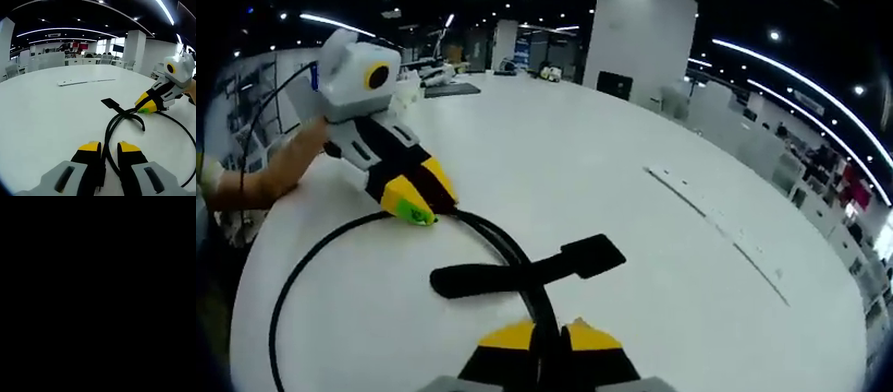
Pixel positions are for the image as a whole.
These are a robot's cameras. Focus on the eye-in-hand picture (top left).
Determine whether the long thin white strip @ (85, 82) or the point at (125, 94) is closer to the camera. The point at (125, 94).
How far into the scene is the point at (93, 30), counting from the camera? 408.3 centimetres.
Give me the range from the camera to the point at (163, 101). 16.0 centimetres.
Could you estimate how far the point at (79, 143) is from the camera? 12.2 centimetres.
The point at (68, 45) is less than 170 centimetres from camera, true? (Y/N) N.
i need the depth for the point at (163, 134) 13.4 centimetres.
